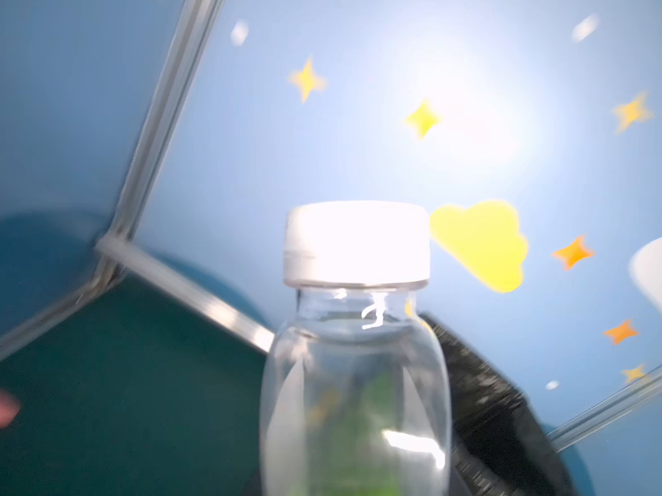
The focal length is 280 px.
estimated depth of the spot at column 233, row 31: 43.6 cm.
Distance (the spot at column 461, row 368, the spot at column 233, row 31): 66.5 cm.
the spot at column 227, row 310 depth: 63.1 cm.
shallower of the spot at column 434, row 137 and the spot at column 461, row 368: The spot at column 434, row 137.
